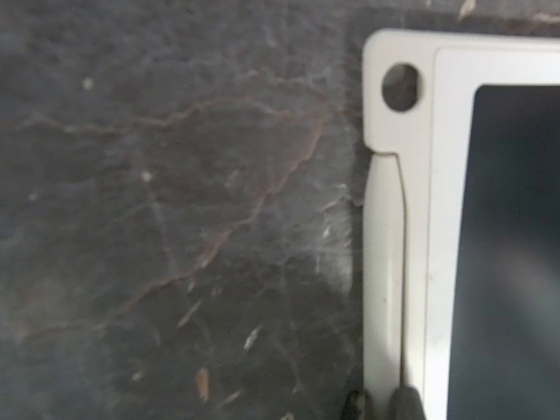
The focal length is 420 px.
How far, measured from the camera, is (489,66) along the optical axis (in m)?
0.07

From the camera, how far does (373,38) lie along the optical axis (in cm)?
6.9

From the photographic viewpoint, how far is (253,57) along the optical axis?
0.07 m

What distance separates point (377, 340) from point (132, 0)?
7.3 centimetres

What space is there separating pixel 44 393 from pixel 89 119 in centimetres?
4.6

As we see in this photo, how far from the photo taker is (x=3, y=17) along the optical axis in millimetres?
65

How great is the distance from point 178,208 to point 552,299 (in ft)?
0.29

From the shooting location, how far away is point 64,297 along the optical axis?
0.262 ft

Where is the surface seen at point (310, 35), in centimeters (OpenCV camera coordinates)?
(0.5, -2.7, 6.9)

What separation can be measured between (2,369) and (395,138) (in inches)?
2.96

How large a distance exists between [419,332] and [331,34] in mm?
62

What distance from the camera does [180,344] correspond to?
86mm

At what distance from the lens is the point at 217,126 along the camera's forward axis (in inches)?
2.86

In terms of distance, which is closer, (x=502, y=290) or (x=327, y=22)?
(x=327, y=22)

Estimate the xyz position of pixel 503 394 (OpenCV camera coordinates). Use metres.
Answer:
(0.058, 0.045, 0.102)

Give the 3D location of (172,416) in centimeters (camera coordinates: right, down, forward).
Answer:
(-1.9, 3.7, 9.1)

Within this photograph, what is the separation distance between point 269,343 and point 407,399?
31 mm

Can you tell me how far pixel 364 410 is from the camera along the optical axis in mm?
87

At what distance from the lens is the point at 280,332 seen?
88 mm
